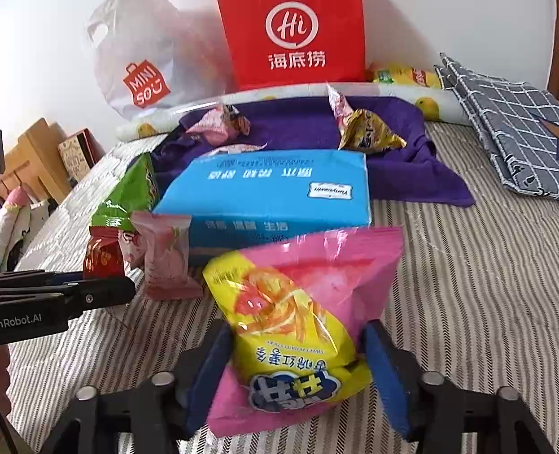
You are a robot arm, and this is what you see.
> camera to the surface at (341, 248) longer than camera to the surface at (417, 214)? (yes/no)
No
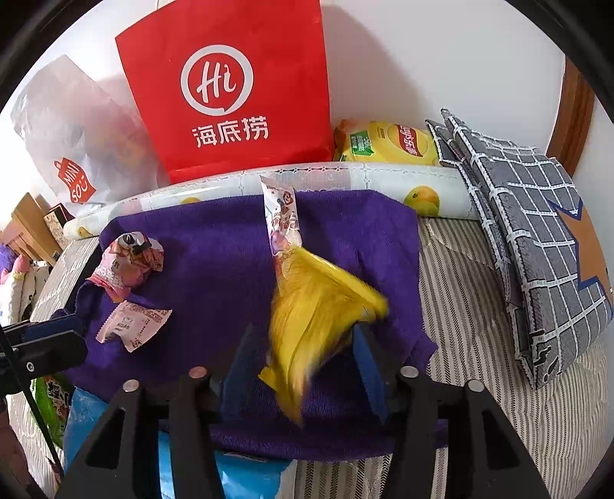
> camera to the surface at (375, 282) longer than camera to the surface at (419, 169)? (yes/no)
No
